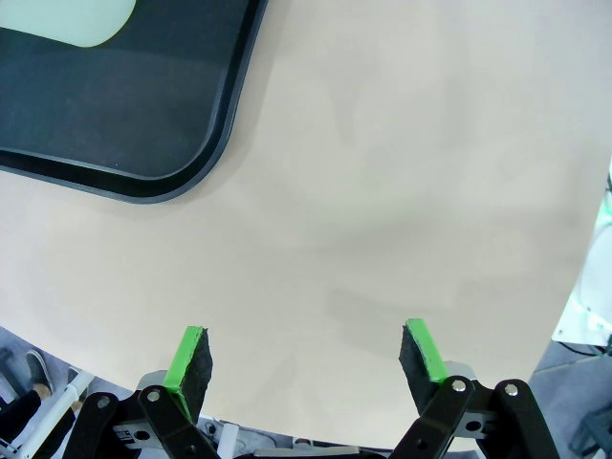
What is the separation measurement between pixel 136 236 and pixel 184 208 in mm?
42

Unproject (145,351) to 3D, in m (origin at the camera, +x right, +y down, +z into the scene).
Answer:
(-0.124, 0.090, 0.239)

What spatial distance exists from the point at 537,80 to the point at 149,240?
0.989 feet

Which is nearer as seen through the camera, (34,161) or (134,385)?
(34,161)

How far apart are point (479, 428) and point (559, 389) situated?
5.716ft

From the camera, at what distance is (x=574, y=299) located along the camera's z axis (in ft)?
1.182

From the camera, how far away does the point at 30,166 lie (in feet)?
0.653

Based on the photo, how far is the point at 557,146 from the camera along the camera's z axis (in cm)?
20.6

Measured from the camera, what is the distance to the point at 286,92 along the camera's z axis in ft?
0.657

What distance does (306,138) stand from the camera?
0.206m

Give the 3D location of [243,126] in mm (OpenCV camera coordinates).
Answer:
(-38, -67, 205)

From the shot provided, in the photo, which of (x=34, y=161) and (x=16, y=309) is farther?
(x=16, y=309)

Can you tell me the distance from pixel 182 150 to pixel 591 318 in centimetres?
53.5

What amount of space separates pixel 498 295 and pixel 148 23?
316 millimetres

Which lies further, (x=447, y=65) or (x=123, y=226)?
(x=123, y=226)

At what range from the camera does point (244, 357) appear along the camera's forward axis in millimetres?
239

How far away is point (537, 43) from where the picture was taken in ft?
0.619

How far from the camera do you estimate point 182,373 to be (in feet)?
0.330

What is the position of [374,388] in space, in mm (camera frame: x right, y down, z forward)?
(53, 118, 246)

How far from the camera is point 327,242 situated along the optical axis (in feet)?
0.723

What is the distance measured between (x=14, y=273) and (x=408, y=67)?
352mm
